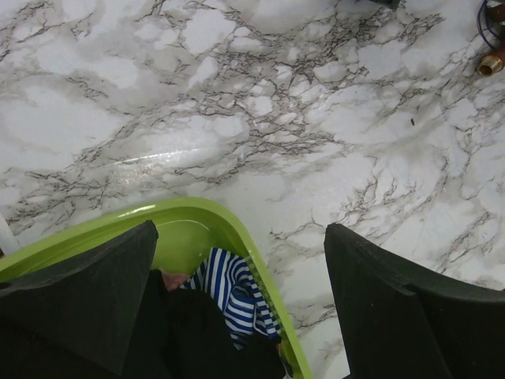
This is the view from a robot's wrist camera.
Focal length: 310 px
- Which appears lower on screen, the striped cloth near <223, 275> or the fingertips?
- the striped cloth near <223, 275>
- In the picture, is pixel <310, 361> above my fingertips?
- no
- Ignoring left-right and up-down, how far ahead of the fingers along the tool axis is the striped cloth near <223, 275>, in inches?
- 2.1 in
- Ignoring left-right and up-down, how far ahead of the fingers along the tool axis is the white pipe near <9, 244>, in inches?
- 3.1 in
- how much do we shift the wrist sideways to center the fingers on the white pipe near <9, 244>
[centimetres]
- left by 24.5 cm
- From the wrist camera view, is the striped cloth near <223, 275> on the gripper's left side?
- yes
